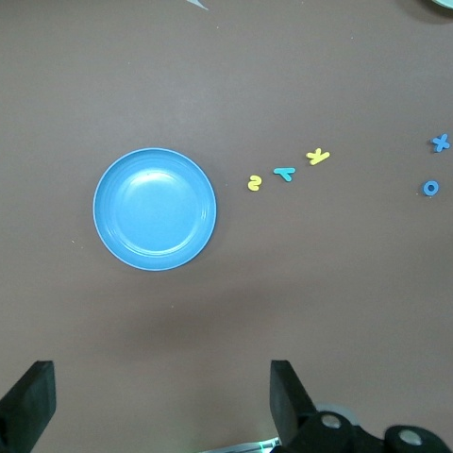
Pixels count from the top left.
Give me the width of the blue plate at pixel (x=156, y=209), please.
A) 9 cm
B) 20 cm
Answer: B
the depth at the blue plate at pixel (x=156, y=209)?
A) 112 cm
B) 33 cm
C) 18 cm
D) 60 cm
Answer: D
